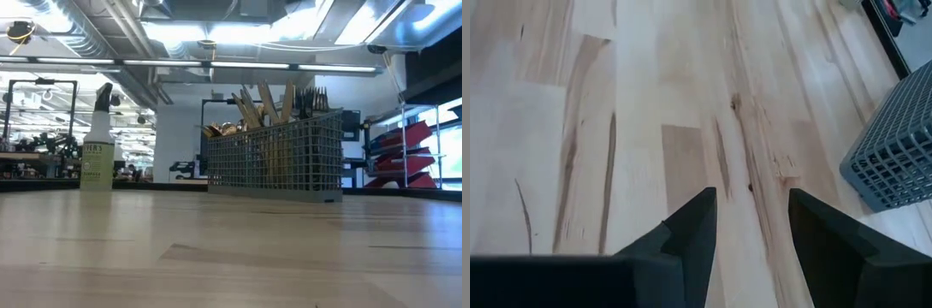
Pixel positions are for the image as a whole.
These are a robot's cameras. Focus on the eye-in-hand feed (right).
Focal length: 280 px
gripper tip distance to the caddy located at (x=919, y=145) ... 27.4 centimetres
